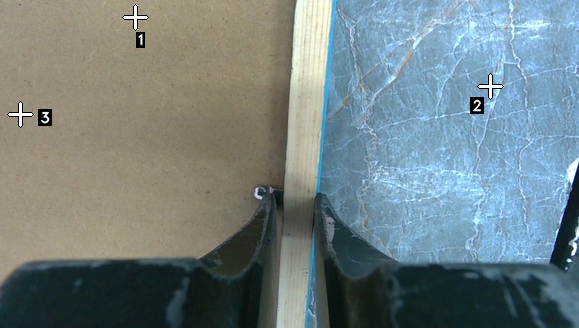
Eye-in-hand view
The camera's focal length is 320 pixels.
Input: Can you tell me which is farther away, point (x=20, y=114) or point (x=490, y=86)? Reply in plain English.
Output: Ranking point (x=20, y=114) and point (x=490, y=86) by depth, the farther comes out as point (x=20, y=114).
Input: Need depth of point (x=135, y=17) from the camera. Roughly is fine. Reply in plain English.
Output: Along the camera's viewing axis, point (x=135, y=17) is 14 centimetres out.
